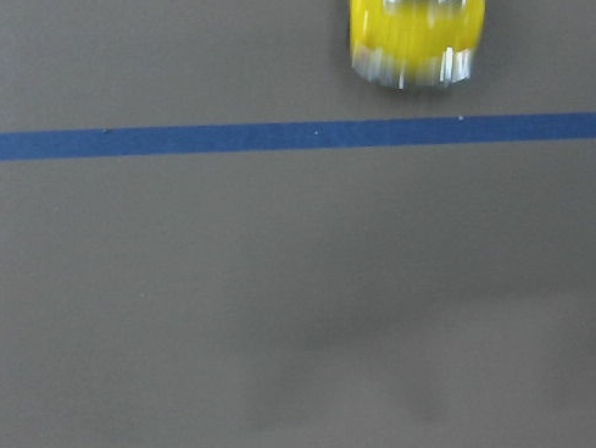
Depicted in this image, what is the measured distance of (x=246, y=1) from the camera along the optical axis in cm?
20.9

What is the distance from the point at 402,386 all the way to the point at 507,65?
12.3cm

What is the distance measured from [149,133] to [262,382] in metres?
0.093

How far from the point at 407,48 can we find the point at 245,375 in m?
0.121

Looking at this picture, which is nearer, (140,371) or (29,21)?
(140,371)

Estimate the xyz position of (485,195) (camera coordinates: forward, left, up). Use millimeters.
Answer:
(198, -67, 10)

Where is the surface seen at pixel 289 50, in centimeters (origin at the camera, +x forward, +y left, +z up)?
(20.6, 0.3, 6.4)

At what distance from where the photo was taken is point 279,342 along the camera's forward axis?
0.614 ft

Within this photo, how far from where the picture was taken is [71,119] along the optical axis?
0.199 metres

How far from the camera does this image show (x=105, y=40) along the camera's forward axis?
205 mm

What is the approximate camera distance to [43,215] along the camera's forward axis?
193mm

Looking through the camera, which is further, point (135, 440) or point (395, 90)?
point (395, 90)

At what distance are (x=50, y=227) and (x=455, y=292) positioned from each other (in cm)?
13.8

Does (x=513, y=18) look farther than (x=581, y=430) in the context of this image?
Yes

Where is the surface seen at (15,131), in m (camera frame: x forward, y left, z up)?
(0.198, 0.097, 0.032)

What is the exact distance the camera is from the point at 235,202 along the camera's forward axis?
0.196 meters

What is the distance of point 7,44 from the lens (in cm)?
20.4

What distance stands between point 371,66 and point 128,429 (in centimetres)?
14.4

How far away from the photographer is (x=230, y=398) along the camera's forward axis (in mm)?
184

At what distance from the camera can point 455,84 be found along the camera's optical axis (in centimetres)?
20.5

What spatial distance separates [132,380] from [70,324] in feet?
0.089
